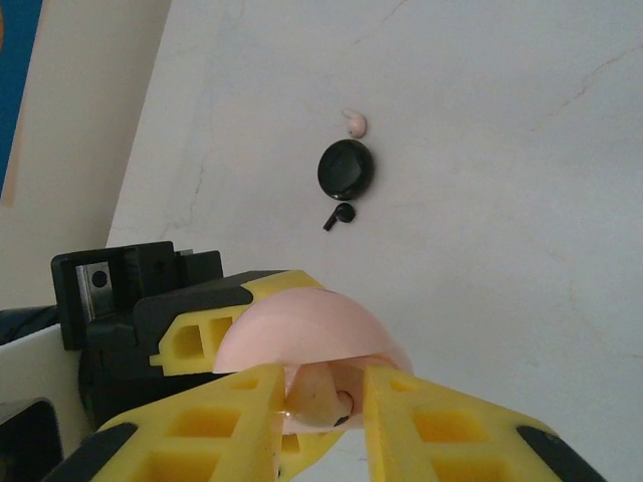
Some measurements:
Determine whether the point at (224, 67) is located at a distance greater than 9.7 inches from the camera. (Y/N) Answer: Y
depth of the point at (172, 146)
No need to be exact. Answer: 20 inches
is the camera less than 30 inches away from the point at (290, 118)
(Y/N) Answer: Y
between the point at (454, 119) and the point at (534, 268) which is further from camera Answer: the point at (454, 119)
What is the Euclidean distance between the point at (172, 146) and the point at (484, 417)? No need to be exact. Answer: 21 inches
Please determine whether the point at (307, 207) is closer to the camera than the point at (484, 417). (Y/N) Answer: N
